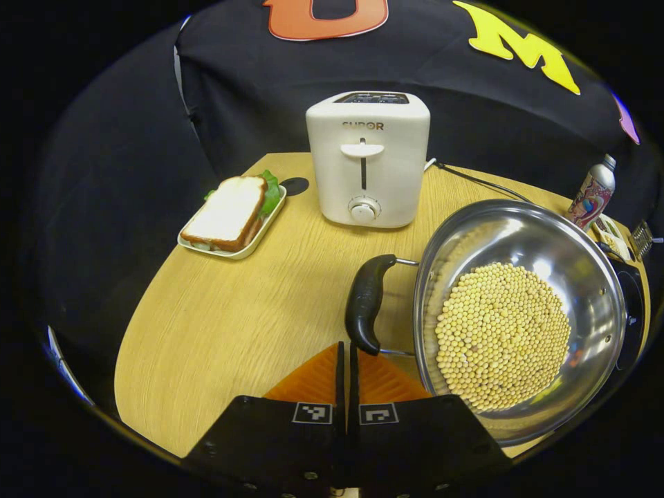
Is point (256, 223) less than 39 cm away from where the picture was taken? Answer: Yes.
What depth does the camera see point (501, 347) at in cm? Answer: 13.6 cm.
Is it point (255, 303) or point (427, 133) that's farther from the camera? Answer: Point (255, 303).
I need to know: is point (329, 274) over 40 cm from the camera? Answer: No.
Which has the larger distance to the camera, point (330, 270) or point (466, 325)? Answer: Point (330, 270).
